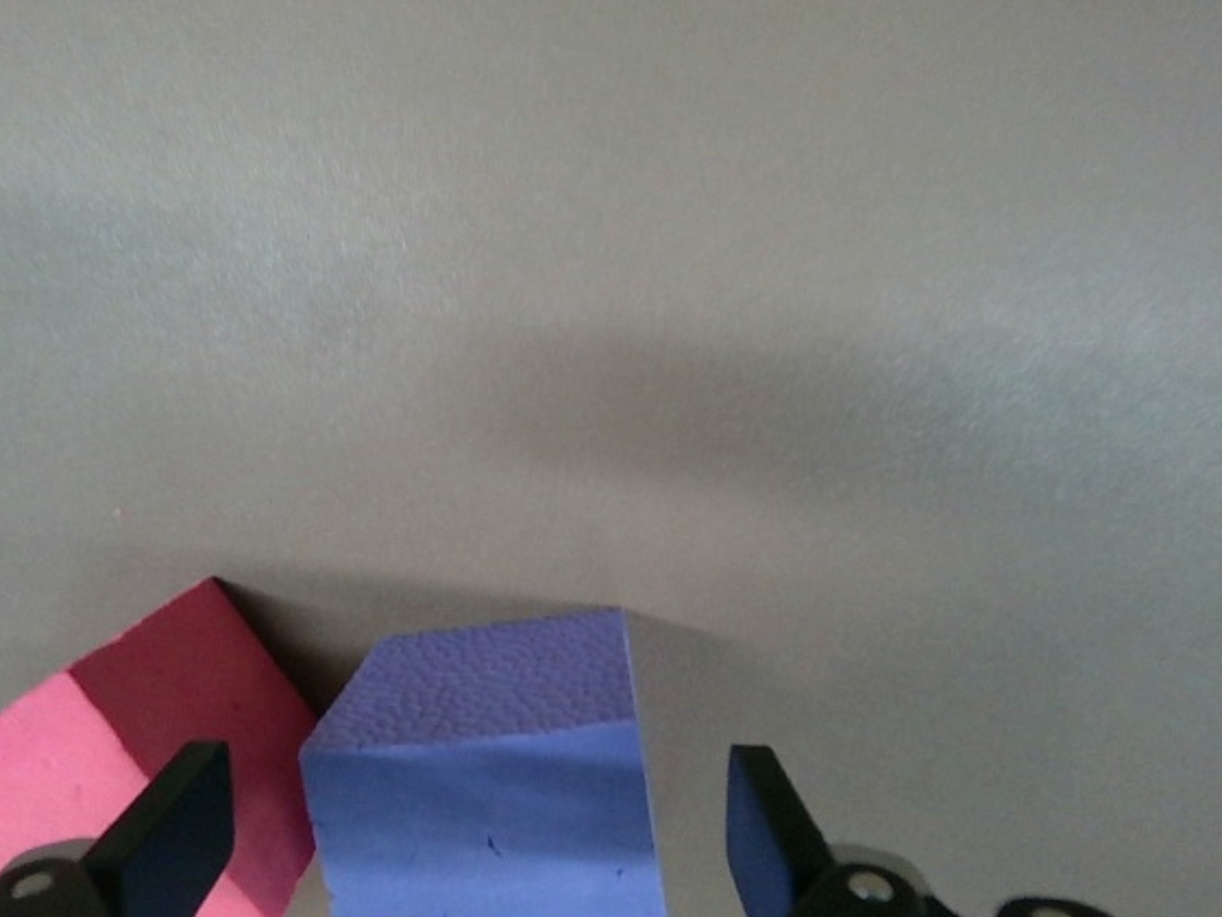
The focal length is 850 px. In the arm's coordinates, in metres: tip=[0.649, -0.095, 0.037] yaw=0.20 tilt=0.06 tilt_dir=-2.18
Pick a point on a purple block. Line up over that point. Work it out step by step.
Purple block: pixel (473, 769)
Spot straight below the gripper: (478, 792)
Gap right in the image ≈ 0.002 m
Gap up in the image ≈ 0.013 m
Image right, in the arm's axes = (cos(yaw), sin(yaw)) = (cos(0.20), sin(0.20)) = (0.980, 0.199)
Image up, in the arm's axes = (-sin(yaw), cos(yaw)) = (-0.199, 0.980)
Move = gap right * image right + gap up * image up = 0.002 * (0.980, 0.199) + 0.013 * (-0.199, 0.980) = (-0.001, 0.013) m
Goal = tip + move = (0.649, -0.095) + (-0.001, 0.013) = (0.648, -0.082) m
Length of the move = sqrt((-0.001)^2 + 0.013^2) = 0.013 m
Lined up already (within 0.02 m)? 0.013 < 0.02, so yes
